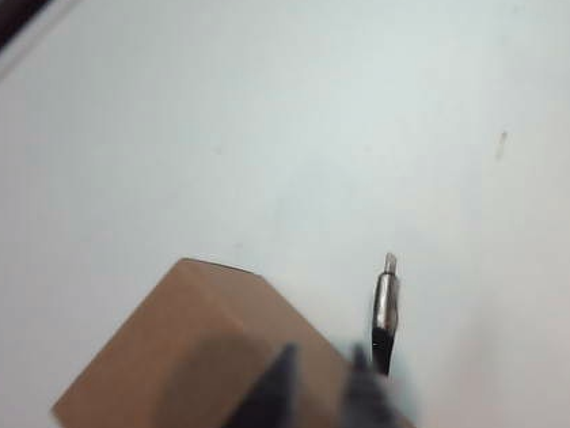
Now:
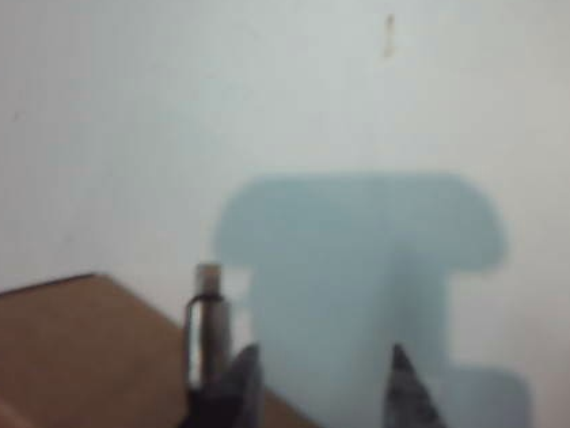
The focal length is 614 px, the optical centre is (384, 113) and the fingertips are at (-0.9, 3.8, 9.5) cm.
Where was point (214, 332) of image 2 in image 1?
[392, 295]
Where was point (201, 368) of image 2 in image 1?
[385, 315]
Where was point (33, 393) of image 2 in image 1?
[250, 319]
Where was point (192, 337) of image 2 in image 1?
[381, 293]
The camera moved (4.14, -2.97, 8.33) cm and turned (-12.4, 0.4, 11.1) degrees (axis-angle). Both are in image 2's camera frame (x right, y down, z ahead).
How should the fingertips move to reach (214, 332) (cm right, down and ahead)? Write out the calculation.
Match in image 1: (392, 295)
Lens distortion: small
With the camera's turn undone = (392, 295) rotated by (12.4, -0.4, -11.1) degrees = (408, 154)
Disparity in x = 408 − 214 = 194 px
Pixels from centre = 408 − 384 = 24 px
Depth = (focal length × move right − pixels from centre × move ahead) / disparity = (614 × 4.14 − 24 × 8.33) / 194 = (2541.96 − 199.92) / 194 = 2342.04 / 194 = 12.1 cm
Right of the camera = (x − centre x) × depth / focal length = (214 − 384) × 12.1 / 614 = -3.4 cm
Down from the camera = (y − centre y) × depth / focal length = (332 − 113) × 12.1 / 614 = 4.3 cm
Offset = (right, down, depth) − fingertips = (-3.4, 4.3, 12.1) − (-0.9, 3.8, 9.5) = (-2.5, 0.5, 2.6) cm
Between the fingers? no
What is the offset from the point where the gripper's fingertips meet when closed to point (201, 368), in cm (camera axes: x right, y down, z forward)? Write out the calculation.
Match in image 1: (385, 315)
Lens distortion: small
With the camera's turn undone = (385, 315) rotated by (12.4, -0.4, -11.1) degrees = (405, 173)
Disparity in x = 405 − 201 = 204 px
Pixels from centre = 405 − 384 = 21 px
Depth = (focal length × move right − pixels from centre × move ahead) / disparity = (614 × 4.14 − 21 × 8.33) / 204 = (2541.96 − 174.93) / 204 = 2367.03 / 204 = 11.6 cm
Right of the camera = (x − centre x) × depth / focal length = (201 − 384) × 11.6 / 614 = -3.5 cm
Down from the camera = (y − centre y) × depth / focal length = (368 − 113) × 11.6 / 614 = 4.8 cm
Offset = (right, down, depth) − fingertips = (-3.5, 4.8, 11.6) − (-0.9, 3.8, 9.5) = (-2.6, 1.0, 2.1) cm
Between the fingers? no
